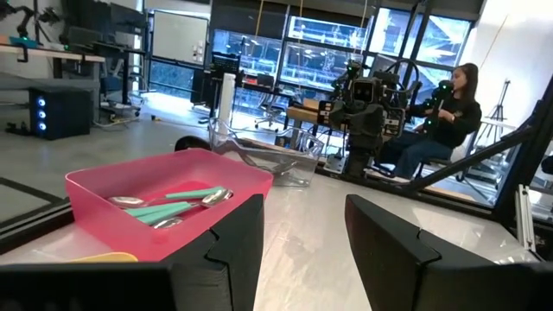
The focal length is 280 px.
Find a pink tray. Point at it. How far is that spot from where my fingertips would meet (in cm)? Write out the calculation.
Where the fingertips would meet: at (305, 207), depth ~ 11.0 cm
Pink tray: at (188, 169), depth ~ 55.1 cm
Forward = object depth - fingertip depth = 55.1 - 11.0 = 44.1 cm
Right of the fingertips ~ -18.9 cm
Down from the fingertips ~ 0.4 cm
Distance = sqrt(forward**2 + right**2 + down**2) = sqrt(44.1**2 + (-18.9)**2 + 0.4**2) = 48.0 cm
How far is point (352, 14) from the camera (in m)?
4.07
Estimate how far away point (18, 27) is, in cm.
253.4
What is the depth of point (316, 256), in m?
0.41
